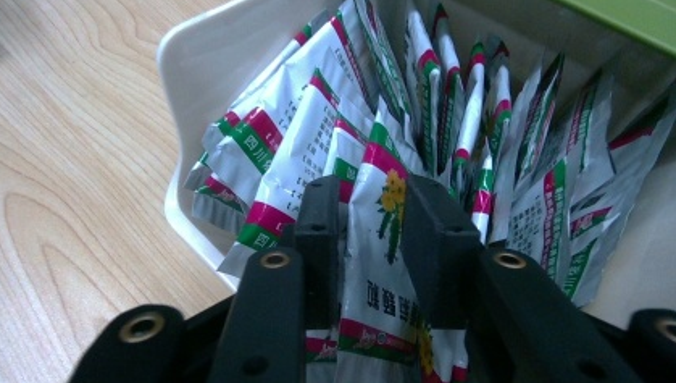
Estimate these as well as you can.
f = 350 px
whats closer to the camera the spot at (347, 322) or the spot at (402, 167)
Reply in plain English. The spot at (347, 322), it seems.
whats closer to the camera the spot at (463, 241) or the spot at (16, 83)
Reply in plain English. The spot at (463, 241), it seems.
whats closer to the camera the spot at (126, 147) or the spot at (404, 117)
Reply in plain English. The spot at (404, 117), it seems.
